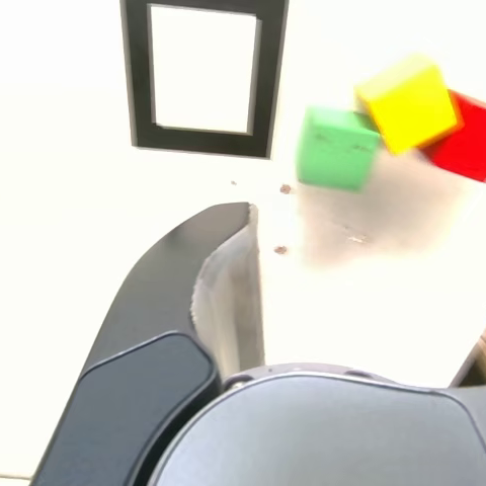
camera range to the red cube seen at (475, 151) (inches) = 9
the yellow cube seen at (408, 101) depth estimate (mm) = 219
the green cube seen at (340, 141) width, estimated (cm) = 5
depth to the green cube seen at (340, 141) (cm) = 23
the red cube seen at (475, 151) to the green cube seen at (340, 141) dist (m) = 0.08
